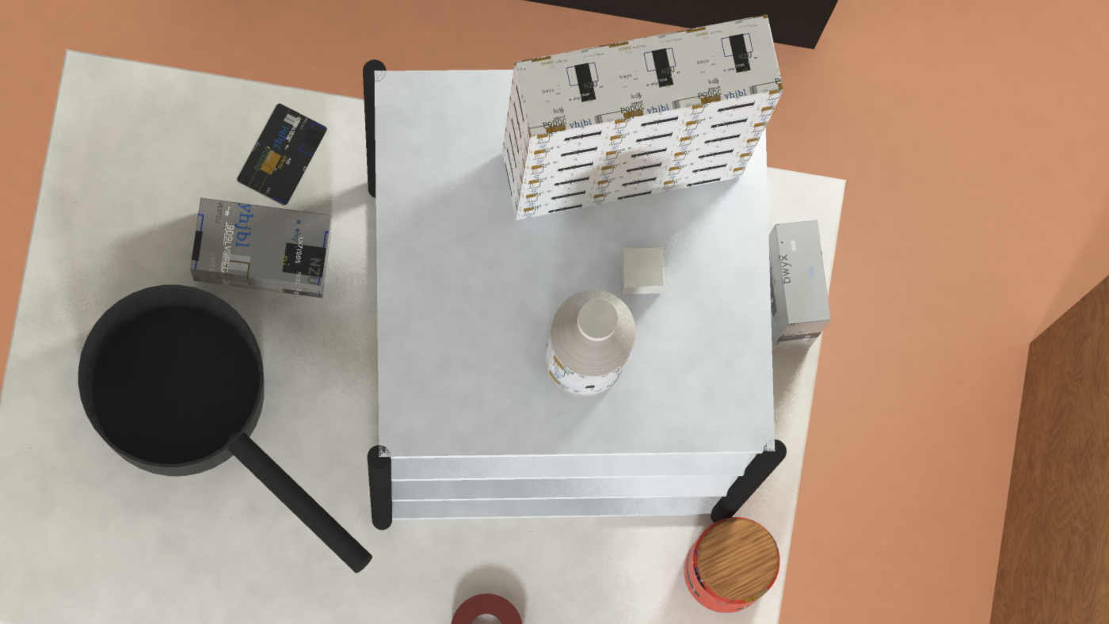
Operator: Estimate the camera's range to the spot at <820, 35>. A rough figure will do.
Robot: Roughly 4.2 meters.
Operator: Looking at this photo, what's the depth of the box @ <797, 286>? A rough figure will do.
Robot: Roughly 3.3 meters.
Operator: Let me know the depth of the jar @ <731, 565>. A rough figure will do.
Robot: Roughly 3.3 meters.
